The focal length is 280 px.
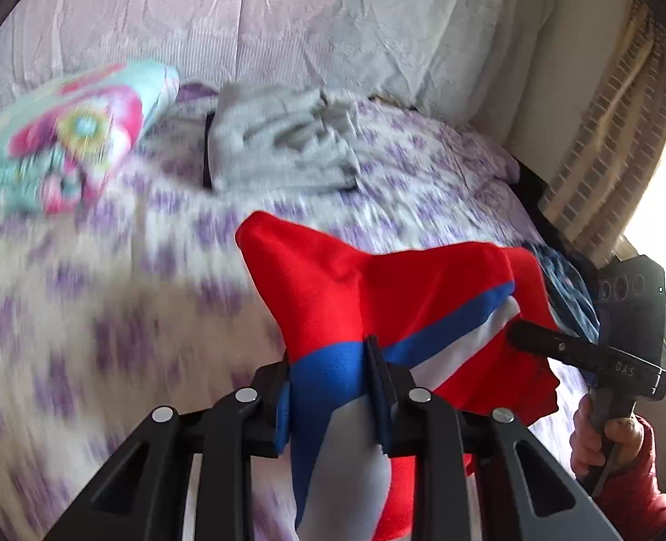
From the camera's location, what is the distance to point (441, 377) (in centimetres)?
14.2

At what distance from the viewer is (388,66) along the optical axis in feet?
1.734

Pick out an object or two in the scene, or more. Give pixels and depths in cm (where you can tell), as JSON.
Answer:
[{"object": "red pants", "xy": [379, 290]}, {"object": "purple-flowered bedspread", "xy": [109, 295], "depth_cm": 18.7}, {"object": "curtain", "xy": [605, 159]}, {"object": "folded grey garment", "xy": [285, 137], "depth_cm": 36.0}, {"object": "blue garment", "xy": [569, 290], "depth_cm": 47.7}, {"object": "rolled floral blanket", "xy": [64, 137]}]

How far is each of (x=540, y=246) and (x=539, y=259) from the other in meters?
0.084

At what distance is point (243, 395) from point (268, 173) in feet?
1.079

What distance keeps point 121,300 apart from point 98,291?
0.026 m

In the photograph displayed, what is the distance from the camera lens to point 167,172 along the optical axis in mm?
335

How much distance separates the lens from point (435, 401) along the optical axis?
7.4cm

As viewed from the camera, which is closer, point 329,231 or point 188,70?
point 329,231

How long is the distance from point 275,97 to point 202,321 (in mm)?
341

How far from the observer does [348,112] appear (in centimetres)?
39.1

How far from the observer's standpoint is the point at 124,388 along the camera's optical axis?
0.146 metres

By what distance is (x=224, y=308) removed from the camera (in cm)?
22.8

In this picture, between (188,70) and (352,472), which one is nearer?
(352,472)

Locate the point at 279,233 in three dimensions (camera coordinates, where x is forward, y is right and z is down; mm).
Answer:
(164, -32, -22)

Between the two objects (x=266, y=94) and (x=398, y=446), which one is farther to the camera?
(x=266, y=94)

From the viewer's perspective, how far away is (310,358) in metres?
0.097

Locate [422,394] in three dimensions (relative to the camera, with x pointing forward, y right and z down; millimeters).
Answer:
(78, 28, 39)
